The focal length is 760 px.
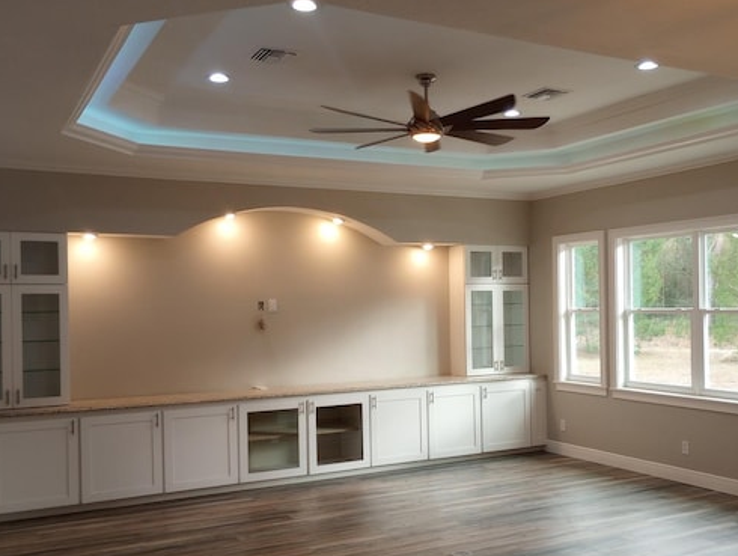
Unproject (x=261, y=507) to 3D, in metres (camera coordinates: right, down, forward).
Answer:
(-0.86, 1.84, 6.06)

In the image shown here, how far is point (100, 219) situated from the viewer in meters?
6.32

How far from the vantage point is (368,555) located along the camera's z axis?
189 inches

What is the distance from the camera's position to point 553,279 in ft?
26.0

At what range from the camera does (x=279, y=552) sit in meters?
4.91

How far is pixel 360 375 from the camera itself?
7704mm

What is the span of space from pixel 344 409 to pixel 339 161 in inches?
89.5

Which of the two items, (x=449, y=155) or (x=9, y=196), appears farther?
(x=449, y=155)

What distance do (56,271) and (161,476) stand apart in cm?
186

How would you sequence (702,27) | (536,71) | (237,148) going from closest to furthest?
1. (702,27)
2. (536,71)
3. (237,148)

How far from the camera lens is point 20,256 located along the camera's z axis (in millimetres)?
6025

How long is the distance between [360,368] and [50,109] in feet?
13.4

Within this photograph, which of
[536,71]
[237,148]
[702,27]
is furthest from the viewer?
[237,148]

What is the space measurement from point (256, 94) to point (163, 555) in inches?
130

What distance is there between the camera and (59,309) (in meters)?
6.17

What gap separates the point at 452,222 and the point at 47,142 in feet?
12.9

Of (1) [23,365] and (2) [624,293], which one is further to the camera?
(2) [624,293]

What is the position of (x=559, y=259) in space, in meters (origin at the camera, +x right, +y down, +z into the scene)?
(1.99, -0.19, 7.89)

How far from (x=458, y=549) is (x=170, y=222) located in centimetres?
362

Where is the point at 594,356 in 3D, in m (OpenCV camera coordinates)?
(2.28, 0.79, 7.59)

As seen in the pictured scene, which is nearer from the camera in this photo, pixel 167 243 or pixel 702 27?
pixel 702 27

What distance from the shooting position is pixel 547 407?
8053mm

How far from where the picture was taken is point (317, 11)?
4.06 meters
